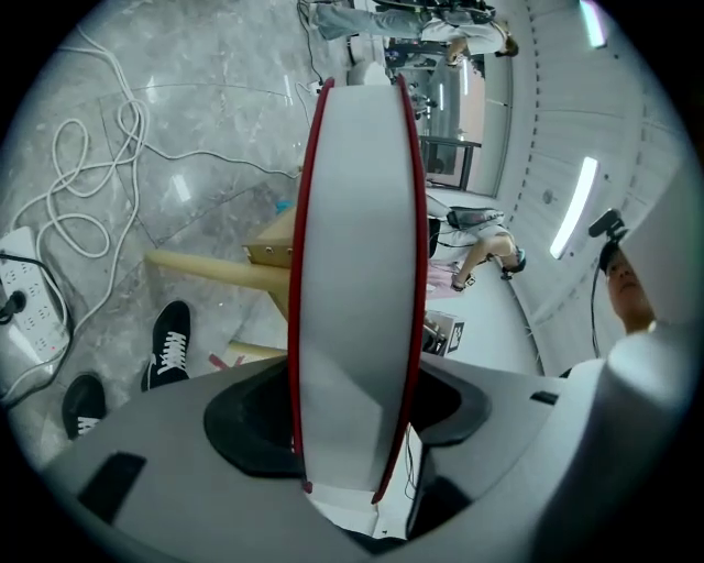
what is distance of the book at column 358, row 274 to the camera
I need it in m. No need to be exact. The depth is 0.07 metres.
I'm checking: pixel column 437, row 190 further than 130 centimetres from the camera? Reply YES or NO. YES
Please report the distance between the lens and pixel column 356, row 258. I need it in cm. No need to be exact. Around 7 centimetres.
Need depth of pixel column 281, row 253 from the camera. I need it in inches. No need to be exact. 7 inches or so.
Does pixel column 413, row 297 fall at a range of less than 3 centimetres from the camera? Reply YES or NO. NO
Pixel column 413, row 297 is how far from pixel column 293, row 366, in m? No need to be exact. roughly 0.06 metres
